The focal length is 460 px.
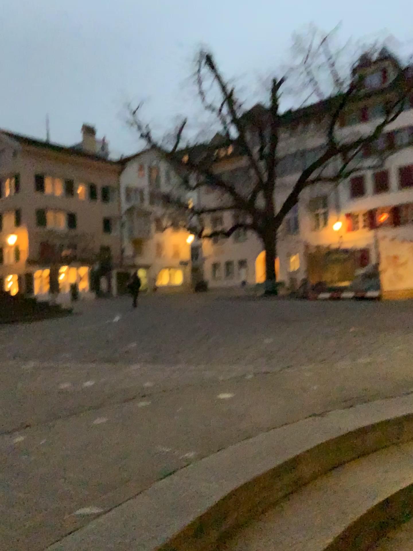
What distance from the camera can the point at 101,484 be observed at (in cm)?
186

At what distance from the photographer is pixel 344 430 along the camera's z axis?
245cm

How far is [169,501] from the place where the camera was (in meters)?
1.66

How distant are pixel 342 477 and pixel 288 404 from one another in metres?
0.84

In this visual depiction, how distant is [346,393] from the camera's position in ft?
10.5

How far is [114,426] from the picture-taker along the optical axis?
277cm

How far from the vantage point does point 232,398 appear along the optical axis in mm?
3385

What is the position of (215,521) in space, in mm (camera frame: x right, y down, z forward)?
(32, 857, 1567)

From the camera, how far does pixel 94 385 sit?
408cm

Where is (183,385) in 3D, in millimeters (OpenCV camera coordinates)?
(-199, 1014, 4027)

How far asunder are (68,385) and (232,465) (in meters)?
2.47

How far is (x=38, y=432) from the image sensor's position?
278cm

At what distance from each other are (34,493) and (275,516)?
95cm

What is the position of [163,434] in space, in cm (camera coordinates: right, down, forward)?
(-23, 90, 251)

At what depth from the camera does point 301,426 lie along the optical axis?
8.27 ft
